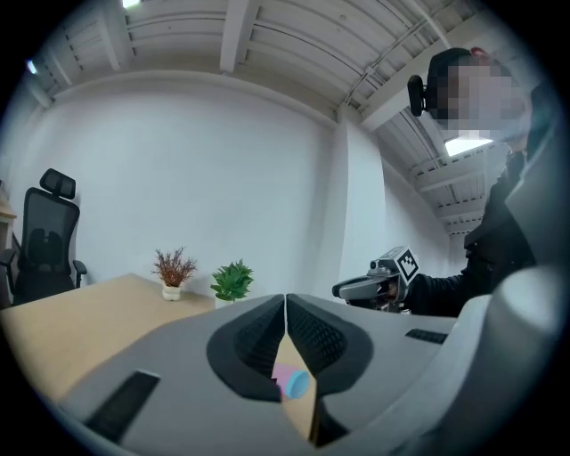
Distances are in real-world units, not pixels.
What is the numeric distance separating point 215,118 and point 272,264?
1662 mm

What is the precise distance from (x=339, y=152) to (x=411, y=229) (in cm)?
237.8

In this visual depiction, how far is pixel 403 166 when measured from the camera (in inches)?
87.86

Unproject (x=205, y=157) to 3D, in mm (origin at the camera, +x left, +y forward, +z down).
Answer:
(766, 1058, -658)

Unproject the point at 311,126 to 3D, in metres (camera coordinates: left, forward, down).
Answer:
(-0.324, 1.547, -1.357)

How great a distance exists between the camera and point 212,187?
3.511ft

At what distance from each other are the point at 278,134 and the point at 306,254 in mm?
1365

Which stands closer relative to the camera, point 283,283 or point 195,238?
point 195,238

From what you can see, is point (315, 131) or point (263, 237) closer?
point (263, 237)

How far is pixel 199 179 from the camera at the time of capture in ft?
3.39

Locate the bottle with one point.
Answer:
(291, 381)

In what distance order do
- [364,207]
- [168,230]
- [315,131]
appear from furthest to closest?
[315,131] > [364,207] > [168,230]

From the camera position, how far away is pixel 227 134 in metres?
1.15

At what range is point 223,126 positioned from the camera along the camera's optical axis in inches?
44.84

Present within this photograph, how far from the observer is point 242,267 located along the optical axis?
85.3 centimetres

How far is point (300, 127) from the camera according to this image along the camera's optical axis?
1.48 meters

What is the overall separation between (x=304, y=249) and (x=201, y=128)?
1643 millimetres

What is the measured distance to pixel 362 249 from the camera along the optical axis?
1.19 meters
